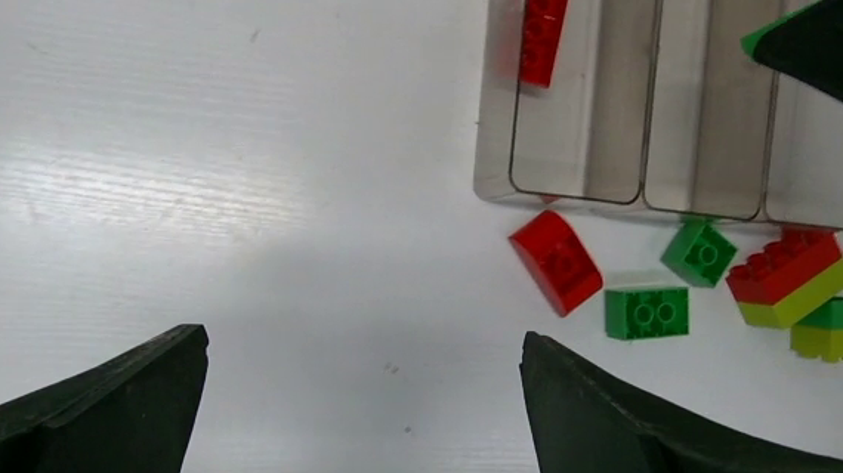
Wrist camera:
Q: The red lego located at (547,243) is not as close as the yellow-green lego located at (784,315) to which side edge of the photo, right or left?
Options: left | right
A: right
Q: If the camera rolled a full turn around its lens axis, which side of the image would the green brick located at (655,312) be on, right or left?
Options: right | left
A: right
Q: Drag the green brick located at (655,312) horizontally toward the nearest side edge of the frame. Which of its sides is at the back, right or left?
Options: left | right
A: left
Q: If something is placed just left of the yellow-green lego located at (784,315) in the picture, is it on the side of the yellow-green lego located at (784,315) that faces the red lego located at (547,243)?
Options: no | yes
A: yes
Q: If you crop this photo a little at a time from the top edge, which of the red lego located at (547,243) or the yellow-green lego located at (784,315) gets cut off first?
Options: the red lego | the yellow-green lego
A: the red lego
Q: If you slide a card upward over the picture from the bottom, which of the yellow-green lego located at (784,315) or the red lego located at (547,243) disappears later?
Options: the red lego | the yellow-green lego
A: the red lego
